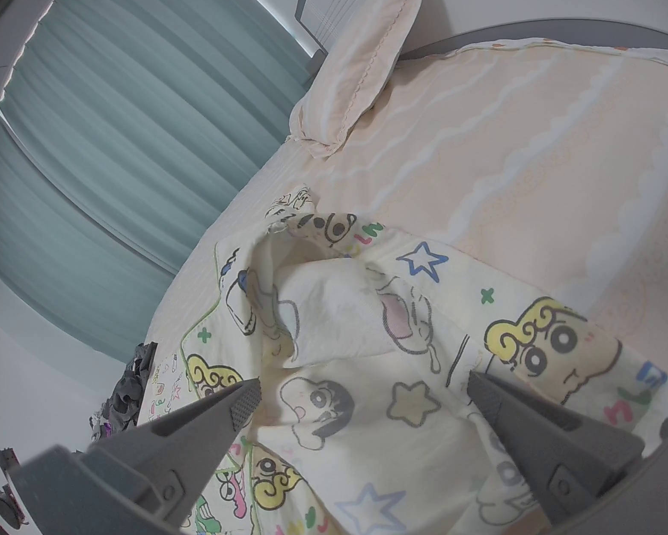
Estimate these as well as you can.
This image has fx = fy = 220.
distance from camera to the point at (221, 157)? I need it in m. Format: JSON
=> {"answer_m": 1.249}
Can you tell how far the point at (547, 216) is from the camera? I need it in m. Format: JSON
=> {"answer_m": 0.075}
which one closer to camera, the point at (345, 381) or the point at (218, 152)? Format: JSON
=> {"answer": "point at (345, 381)"}
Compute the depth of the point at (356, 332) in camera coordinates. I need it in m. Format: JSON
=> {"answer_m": 0.104}
